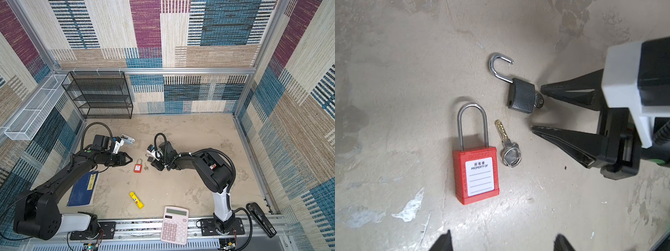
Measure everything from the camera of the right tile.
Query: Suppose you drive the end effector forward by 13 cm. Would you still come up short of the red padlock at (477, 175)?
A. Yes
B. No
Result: B
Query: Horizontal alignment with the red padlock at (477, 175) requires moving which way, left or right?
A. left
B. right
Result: A
